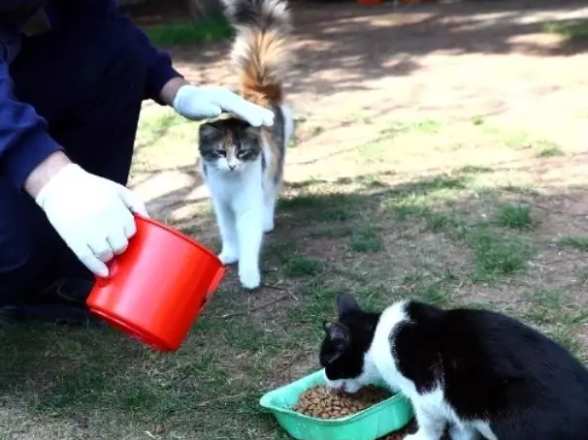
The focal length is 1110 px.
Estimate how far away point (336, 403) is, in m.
2.42
